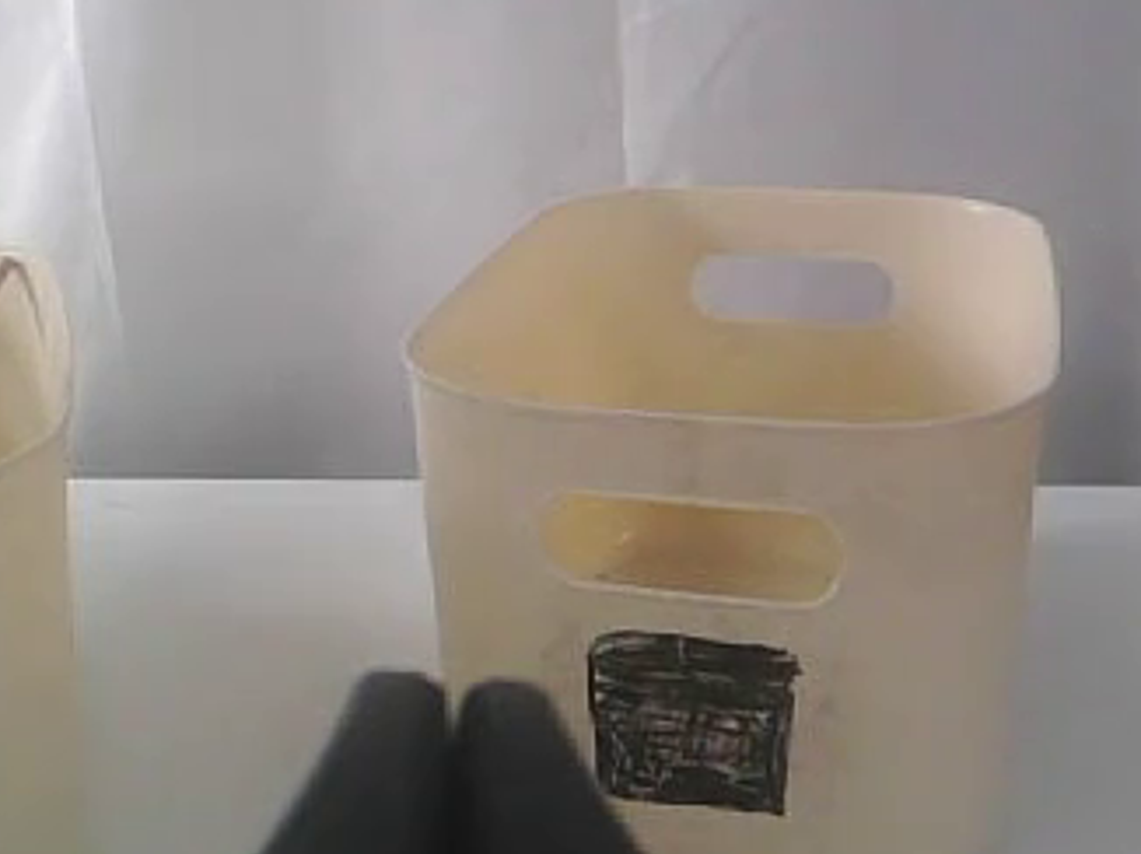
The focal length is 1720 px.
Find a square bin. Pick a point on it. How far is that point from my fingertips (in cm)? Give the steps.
Where the fingertips would meet: pixel (442, 795), depth ≈ 12.0 cm
Square bin: pixel (817, 733), depth ≈ 45.4 cm
Ahead = object depth - fingertip depth = 45.4 - 12.0 = 33.4 cm
Right of the fingertips ≈ 9.7 cm
Down from the fingertips ≈ 7.2 cm
Straight-line distance = sqrt(ahead^2 + right^2 + down^2) = sqrt(33.4^2 + 9.7^2 + 7.2^2) = 35.5 cm
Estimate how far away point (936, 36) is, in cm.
74.5
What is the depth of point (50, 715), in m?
0.444
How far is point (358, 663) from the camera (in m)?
0.628
